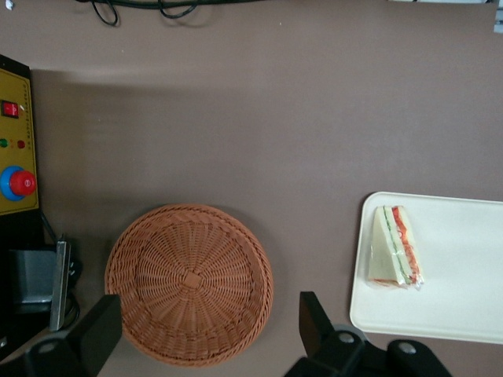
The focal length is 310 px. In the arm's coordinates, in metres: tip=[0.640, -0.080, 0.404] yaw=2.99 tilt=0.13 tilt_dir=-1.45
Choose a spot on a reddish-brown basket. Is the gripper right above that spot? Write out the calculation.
Reddish-brown basket: pixel (189, 283)
Where the gripper would land: (253, 211)
Gap right in the image ≈ -0.122 m
Gap up in the image ≈ -0.135 m
Image right, in the arm's axes = (cos(yaw), sin(yaw)) = (cos(2.99), sin(2.99)) = (-0.989, 0.151)
Image up, in the arm's axes = (-sin(yaw), cos(yaw)) = (-0.151, -0.989)
Move = gap right * image right + gap up * image up = -0.122 * (-0.989, 0.151) + (-0.135) * (-0.151, -0.989) = (0.141, 0.115) m
Goal = tip + move = (0.640, -0.080) + (0.141, 0.115) = (0.781, 0.035) m
Distance to move = sqrt(0.141^2 + 0.115^2) = 0.182 m
Lined up (within 0.02 m)? 0.182 >= 0.02, so no
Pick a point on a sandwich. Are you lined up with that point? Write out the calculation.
Sandwich: pixel (396, 247)
Where the gripper would land: (253, 211)
Gap right in the image ≈ 0.239 m
Gap up in the image ≈ -0.058 m
Image right, in the arm's axes = (cos(yaw), sin(yaw)) = (cos(2.99), sin(2.99)) = (-0.989, 0.151)
Image up, in the arm's axes = (-sin(yaw), cos(yaw)) = (-0.151, -0.989)
Move = gap right * image right + gap up * image up = 0.239 * (-0.989, 0.151) + (-0.058) * (-0.151, -0.989) = (-0.228, 0.093) m
Goal = tip + move = (0.640, -0.080) + (-0.228, 0.093) = (0.412, 0.013) m
Distance to move = sqrt((-0.228)^2 + 0.093^2) = 0.246 m
Lined up (within 0.02 m)? 0.246 >= 0.02, so no
